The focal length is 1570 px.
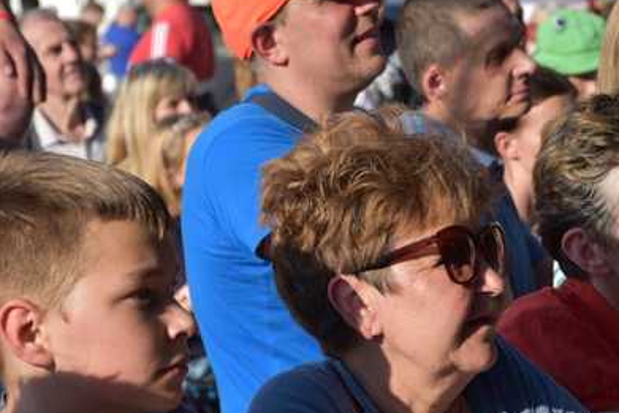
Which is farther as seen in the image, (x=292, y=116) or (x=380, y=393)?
(x=292, y=116)

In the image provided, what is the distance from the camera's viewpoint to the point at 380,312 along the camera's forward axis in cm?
280

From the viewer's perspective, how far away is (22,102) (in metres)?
4.03

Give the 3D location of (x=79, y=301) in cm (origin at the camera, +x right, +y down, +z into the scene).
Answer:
(-37, 15, 254)

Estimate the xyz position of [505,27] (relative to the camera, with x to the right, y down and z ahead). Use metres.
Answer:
(0.62, -0.56, 4.91)

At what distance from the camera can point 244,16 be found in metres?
3.86

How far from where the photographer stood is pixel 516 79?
4.88 metres

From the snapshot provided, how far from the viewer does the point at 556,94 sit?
5.75 metres

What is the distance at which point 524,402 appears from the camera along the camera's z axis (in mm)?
2932

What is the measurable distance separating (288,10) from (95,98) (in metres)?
5.79

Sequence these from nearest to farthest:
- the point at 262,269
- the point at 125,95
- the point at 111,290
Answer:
1. the point at 111,290
2. the point at 262,269
3. the point at 125,95

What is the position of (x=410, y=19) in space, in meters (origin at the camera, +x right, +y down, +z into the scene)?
(0.33, -0.60, 5.04)

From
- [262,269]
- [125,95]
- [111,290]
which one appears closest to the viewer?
[111,290]

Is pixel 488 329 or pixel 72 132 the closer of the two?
pixel 488 329

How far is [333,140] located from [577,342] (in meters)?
0.79

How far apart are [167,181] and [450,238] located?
3.81 metres

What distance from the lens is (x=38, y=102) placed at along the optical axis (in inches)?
165

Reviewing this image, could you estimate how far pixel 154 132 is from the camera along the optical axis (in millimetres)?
6808

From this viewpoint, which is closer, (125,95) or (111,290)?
(111,290)

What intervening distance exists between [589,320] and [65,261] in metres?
1.30

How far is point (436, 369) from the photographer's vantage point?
2.78 metres

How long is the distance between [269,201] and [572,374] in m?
0.79

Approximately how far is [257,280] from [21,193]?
0.93 metres
